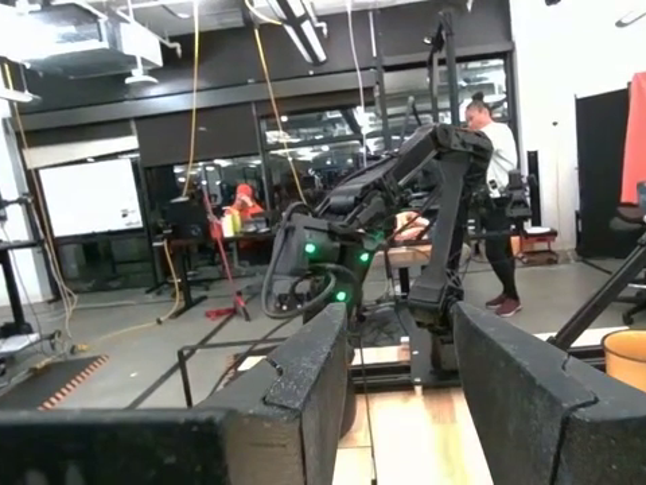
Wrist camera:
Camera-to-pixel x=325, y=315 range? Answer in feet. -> 0.3 feet
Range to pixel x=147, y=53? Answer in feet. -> 15.0 feet
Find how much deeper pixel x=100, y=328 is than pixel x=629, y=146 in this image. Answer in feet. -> 4.3 feet
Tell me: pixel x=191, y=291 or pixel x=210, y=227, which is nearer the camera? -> pixel x=210, y=227
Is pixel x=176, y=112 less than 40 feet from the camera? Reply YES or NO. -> YES
